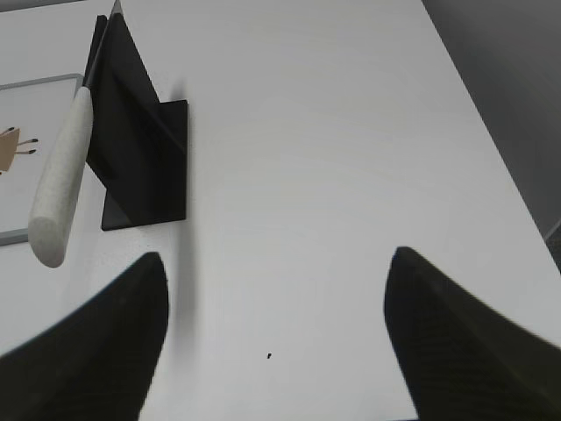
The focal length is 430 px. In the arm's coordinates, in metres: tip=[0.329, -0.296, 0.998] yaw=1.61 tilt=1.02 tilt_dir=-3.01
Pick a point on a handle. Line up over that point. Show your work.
Handle: pixel (51, 217)
Spot straight below the gripper: (322, 404)
Error right in the image ≈ -0.133 m
Error up in the image ≈ 0.077 m
Image right, in the arm's axes = (cos(yaw), sin(yaw)) = (cos(1.61), sin(1.61)) = (-0.039, 0.999)
Image up, in the arm's axes = (-sin(yaw), cos(yaw)) = (-0.999, -0.039)
Move = error right * image right + error up * image up = -0.133 * (-0.039, 0.999) + 0.077 * (-0.999, -0.039) = (-0.072, -0.136) m
Target = tip + move = (0.329, -0.296) + (-0.072, -0.136) = (0.257, -0.432) m
Distance to move = sqrt((-0.072)^2 + (-0.136)^2) = 0.154 m
Lined up already (within 0.02 m)? 0.154 >= 0.02, so no
